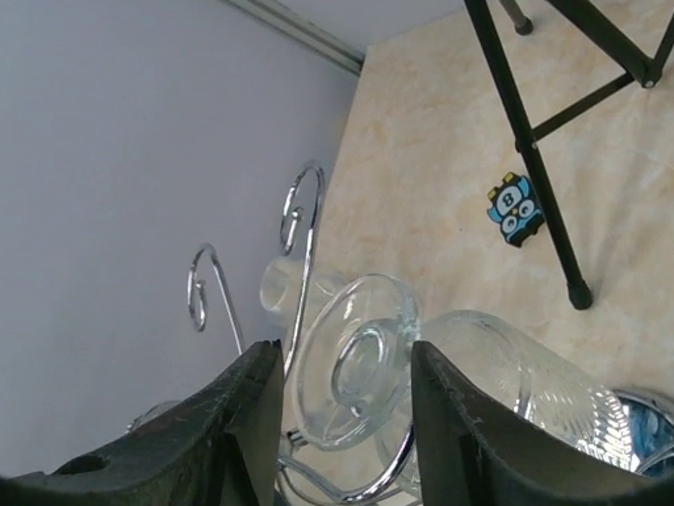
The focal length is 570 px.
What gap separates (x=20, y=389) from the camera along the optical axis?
76.3 centimetres

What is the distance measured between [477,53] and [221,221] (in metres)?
0.45

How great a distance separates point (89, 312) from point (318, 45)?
0.55 meters

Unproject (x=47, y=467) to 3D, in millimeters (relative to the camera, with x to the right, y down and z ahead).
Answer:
(-399, 296, 785)

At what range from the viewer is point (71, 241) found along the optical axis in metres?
0.79

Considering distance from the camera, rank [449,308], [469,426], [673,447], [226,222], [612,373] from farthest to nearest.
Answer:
1. [226,222]
2. [449,308]
3. [612,373]
4. [673,447]
5. [469,426]

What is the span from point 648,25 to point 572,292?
260 mm

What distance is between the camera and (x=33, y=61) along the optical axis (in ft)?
2.45

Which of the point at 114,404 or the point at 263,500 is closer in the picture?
the point at 263,500

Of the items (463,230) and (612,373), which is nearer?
(612,373)

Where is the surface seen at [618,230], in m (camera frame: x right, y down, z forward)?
(0.243, -0.019, 0.480)

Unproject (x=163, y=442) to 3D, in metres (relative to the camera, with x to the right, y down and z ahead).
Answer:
(-0.025, 0.027, 0.081)

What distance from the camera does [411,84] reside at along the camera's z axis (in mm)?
808

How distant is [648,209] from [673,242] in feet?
0.13

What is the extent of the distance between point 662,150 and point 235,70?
24.92 inches

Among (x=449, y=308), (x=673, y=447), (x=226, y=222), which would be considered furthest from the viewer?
(x=226, y=222)

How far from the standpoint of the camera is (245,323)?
926 mm

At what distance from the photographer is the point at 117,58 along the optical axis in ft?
2.63

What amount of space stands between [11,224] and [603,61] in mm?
724

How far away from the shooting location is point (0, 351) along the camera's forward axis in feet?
2.46

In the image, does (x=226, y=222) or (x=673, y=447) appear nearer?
(x=673, y=447)

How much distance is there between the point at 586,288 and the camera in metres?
0.47

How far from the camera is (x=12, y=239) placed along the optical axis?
748 millimetres
